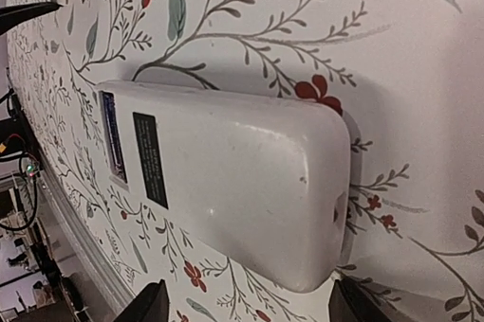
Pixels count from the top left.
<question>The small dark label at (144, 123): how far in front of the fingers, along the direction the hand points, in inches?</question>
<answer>Around 1.7 inches forward.</answer>
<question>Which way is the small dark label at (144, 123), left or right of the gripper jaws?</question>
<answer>Left, as far as I can tell.</answer>
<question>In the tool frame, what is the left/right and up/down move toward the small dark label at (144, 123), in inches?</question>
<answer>You'd move 1.5 inches left and 1.6 inches up.</answer>
